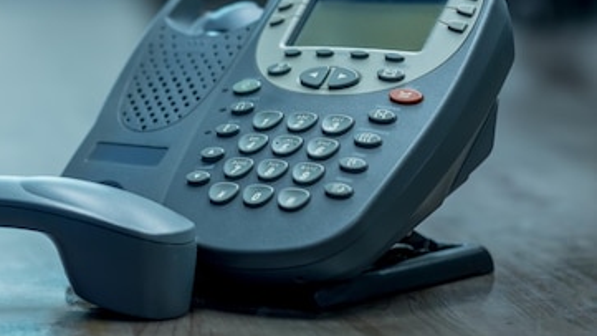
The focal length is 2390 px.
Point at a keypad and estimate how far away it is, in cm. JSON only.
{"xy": [288, 154], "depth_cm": 116.7}
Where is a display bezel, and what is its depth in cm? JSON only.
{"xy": [371, 19], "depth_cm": 122.9}
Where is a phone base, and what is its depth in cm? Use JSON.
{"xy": [361, 288], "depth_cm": 117.0}
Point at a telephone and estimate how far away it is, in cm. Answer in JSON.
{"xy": [222, 158], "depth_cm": 119.2}
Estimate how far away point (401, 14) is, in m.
1.218
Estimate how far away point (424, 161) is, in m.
1.142
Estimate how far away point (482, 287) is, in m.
1.230
